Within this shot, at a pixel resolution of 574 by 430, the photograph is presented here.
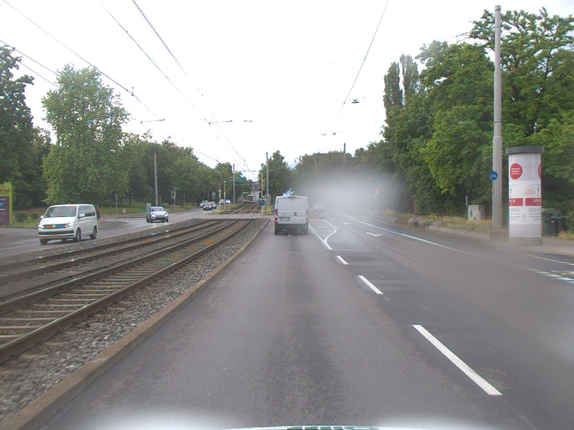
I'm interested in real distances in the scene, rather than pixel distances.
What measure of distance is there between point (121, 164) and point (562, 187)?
4562 centimetres

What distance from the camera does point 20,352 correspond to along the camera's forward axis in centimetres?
670

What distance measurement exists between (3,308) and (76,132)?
56.6m

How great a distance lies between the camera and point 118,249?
2568 cm

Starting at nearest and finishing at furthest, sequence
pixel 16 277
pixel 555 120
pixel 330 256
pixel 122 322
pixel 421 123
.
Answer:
pixel 122 322 → pixel 16 277 → pixel 330 256 → pixel 555 120 → pixel 421 123

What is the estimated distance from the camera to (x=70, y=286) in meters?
12.3

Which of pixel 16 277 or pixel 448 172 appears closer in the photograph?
pixel 16 277

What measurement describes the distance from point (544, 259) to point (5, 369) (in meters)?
17.0

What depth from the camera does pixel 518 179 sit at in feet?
83.8

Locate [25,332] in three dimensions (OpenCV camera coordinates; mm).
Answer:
(-3711, 1596, 8347)

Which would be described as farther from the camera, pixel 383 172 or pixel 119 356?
pixel 383 172

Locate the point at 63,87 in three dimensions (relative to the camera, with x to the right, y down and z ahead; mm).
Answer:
(-24116, -13076, 63078)

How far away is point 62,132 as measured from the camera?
66478mm

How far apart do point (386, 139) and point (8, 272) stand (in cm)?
5376

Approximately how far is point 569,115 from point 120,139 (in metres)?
46.8

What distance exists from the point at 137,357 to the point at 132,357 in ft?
0.20

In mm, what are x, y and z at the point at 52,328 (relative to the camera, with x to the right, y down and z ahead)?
(-3484, 1612, 8715)

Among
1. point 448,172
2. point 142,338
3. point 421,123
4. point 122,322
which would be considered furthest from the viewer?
point 421,123

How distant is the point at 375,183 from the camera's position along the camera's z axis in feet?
212

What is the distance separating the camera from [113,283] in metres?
14.2

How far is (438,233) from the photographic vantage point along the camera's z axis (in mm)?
35685

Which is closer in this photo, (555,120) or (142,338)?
(142,338)

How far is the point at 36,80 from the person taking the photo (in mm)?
36548
